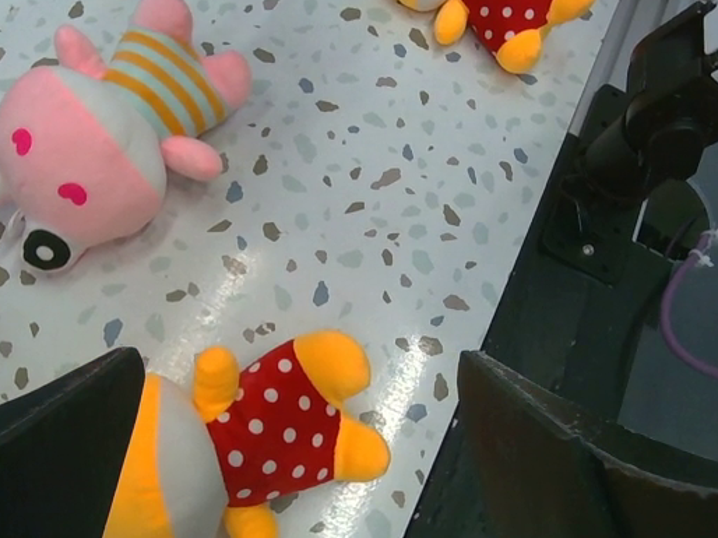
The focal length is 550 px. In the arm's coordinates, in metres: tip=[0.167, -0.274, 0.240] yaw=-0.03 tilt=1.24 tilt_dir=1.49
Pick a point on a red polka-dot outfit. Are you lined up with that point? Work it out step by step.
Red polka-dot outfit: at (239, 442)
Going straight down, the gripper lands at: (268, 428)
Offset right in the picture ≈ -0.015 m
Offset up in the picture ≈ -0.007 m
Picture right, in the arm's axes = (cos(yaw), sin(yaw)) = (cos(-0.03), sin(-0.03)) = (1.000, -0.030)
Picture up, in the arm's axes = (-sin(yaw), cos(yaw)) = (0.030, 1.000)
Move = offset right · picture right + offset up · picture up = -0.015 · (1.000, -0.030) + (-0.007) · (0.030, 1.000) = (-0.015, -0.007) m
Target = tip + move = (0.167, -0.274) + (-0.015, -0.007) = (0.152, -0.281) m
Distance to move = √((-0.015)² + (-0.007)²) = 0.017 m
Lined up (within 0.02 m)? 0.017 < 0.02, so yes
